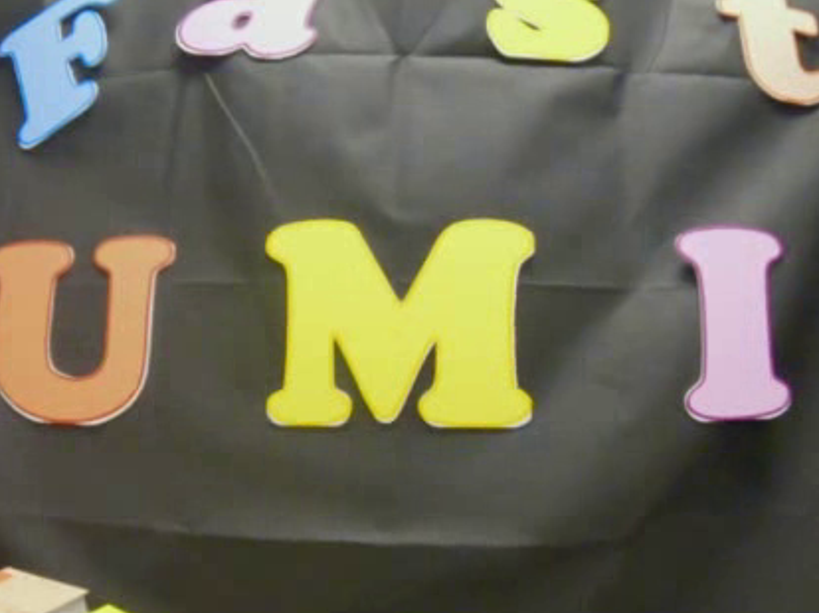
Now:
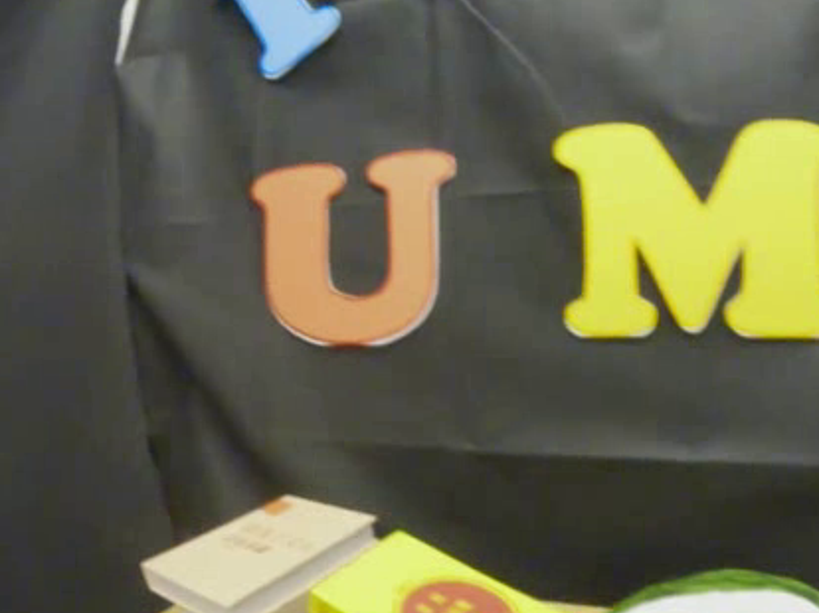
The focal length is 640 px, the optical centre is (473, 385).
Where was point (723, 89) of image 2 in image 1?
[433, 188]
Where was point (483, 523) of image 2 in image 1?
[184, 599]
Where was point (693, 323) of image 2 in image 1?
[386, 413]
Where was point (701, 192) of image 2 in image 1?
[399, 289]
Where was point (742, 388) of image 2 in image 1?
[434, 474]
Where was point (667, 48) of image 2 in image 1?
[388, 145]
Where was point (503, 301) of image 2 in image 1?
[209, 388]
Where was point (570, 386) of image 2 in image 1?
[270, 471]
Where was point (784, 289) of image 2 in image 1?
[473, 382]
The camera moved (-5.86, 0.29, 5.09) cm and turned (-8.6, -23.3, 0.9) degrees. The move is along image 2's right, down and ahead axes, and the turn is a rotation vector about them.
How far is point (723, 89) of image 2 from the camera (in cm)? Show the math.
Match in image 1: (433, 188)
Lens distortion: too large to triangulate
Depth ≈ 70.5 cm
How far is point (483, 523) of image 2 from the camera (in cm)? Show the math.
Match in image 1: (184, 599)
Lens distortion: too large to triangulate
Depth ≈ 90.5 cm
